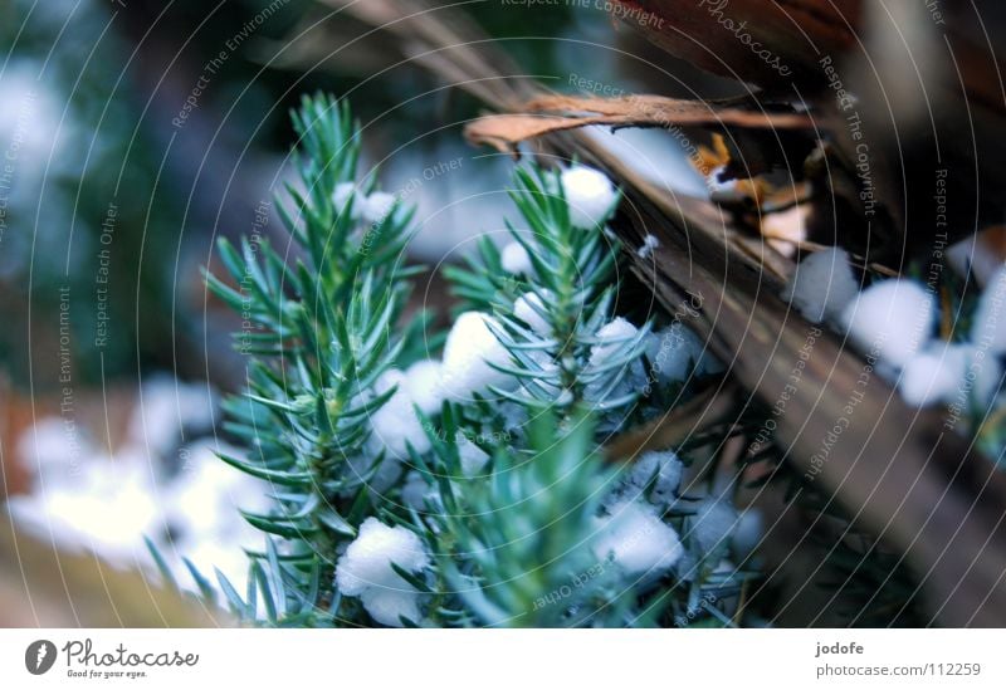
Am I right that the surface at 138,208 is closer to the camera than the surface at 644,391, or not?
no
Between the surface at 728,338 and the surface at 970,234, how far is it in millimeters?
52
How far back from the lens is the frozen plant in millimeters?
220
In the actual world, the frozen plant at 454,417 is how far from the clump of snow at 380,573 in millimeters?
27
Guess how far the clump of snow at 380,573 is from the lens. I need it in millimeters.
217
